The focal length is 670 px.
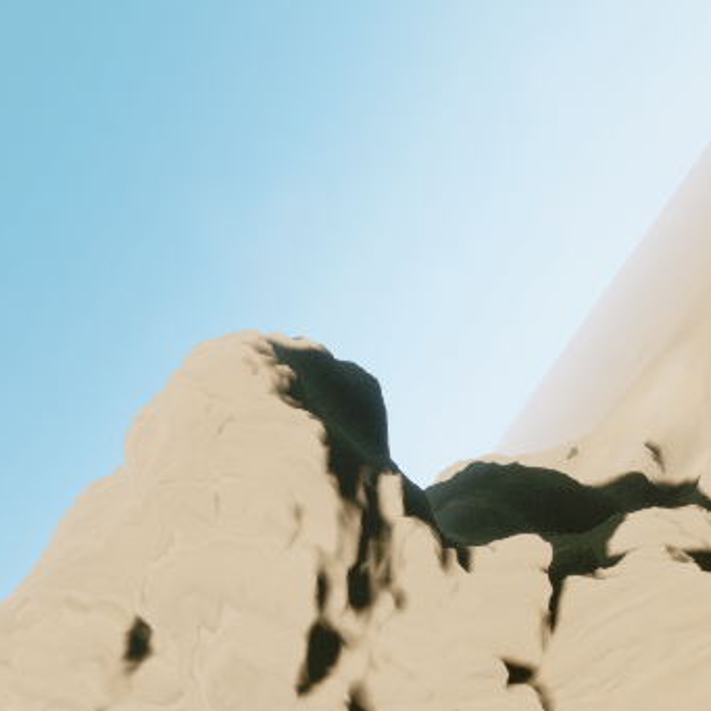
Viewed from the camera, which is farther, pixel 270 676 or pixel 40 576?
pixel 40 576

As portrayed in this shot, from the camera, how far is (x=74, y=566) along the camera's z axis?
33148mm

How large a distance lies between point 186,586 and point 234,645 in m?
3.33

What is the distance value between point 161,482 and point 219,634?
27.2ft

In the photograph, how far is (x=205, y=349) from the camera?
126 feet

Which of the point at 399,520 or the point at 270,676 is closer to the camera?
the point at 270,676

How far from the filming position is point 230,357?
32963 millimetres

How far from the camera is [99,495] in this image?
53.3 meters

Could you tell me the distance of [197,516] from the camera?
1124 inches

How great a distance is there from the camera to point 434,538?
1111 inches

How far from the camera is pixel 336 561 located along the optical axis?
26502 mm

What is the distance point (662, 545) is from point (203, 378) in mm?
23151

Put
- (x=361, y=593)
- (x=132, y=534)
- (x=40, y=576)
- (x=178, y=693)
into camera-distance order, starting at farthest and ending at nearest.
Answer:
(x=40, y=576), (x=132, y=534), (x=178, y=693), (x=361, y=593)

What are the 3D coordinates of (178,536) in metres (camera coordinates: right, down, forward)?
(-7.54, 8.04, 28.73)

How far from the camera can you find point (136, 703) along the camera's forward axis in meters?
28.8

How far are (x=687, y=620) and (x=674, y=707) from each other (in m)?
3.09

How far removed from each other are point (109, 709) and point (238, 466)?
12.6 metres

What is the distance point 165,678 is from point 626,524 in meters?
25.2

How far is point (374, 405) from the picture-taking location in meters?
37.0

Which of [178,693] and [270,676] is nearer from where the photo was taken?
[270,676]

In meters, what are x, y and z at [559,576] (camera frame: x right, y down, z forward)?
(9.13, 9.99, 27.87)

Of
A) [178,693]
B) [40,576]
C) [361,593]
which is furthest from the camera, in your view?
[40,576]

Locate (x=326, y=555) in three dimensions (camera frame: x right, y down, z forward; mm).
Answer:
(-1155, 8304, 26422)
